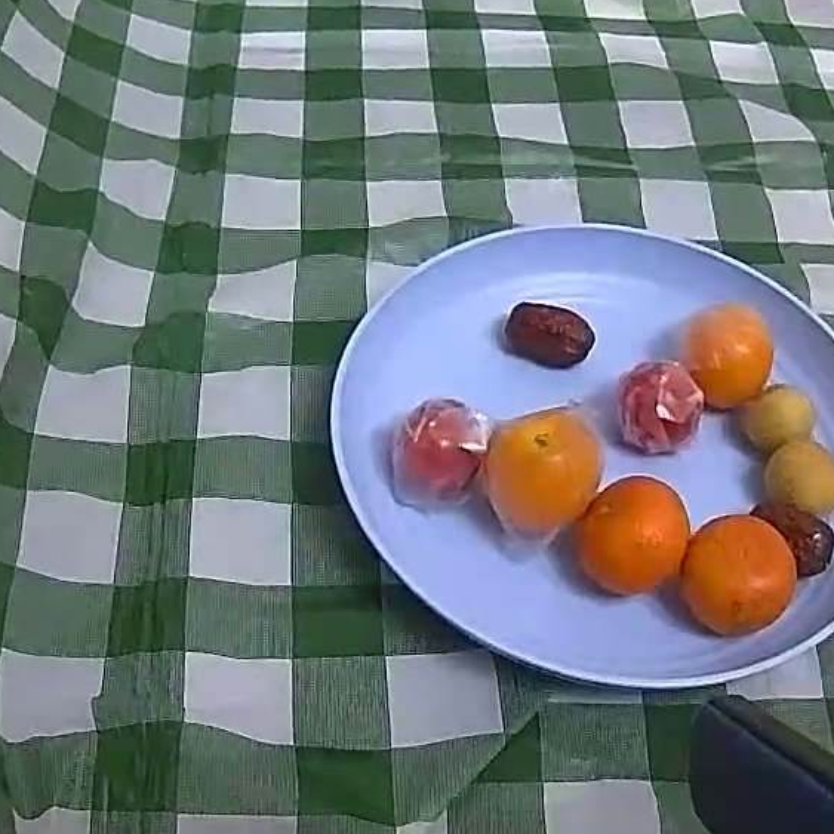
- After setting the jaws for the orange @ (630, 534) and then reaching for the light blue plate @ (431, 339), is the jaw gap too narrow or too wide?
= too narrow
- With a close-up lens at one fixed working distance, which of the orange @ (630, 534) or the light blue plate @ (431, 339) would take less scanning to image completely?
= the orange
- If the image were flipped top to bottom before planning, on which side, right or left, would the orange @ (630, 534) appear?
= right
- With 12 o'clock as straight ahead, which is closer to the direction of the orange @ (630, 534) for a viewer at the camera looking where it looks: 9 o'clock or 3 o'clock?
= 3 o'clock
